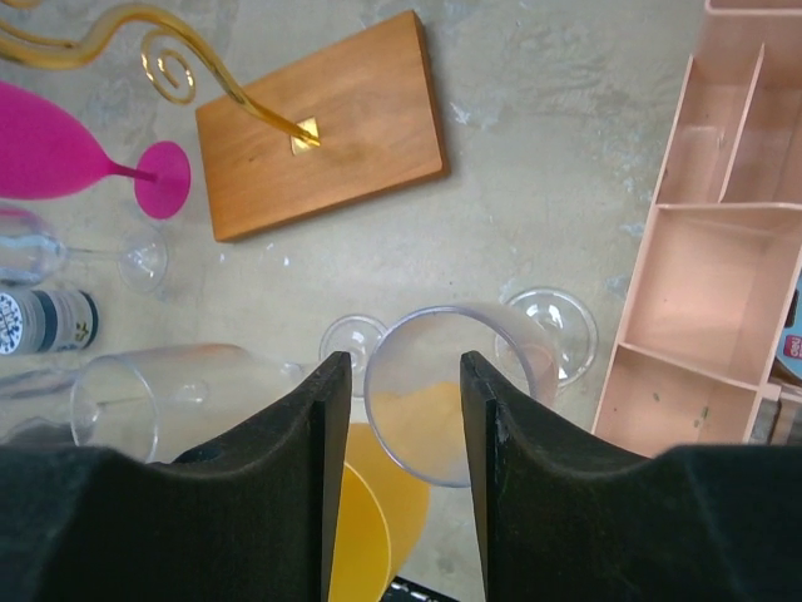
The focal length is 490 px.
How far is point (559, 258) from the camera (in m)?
0.330
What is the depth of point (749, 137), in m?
0.275
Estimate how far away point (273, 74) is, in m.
0.393
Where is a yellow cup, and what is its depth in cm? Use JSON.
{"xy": [382, 501], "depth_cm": 20.6}
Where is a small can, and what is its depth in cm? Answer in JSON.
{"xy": [40, 320], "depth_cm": 46.3}
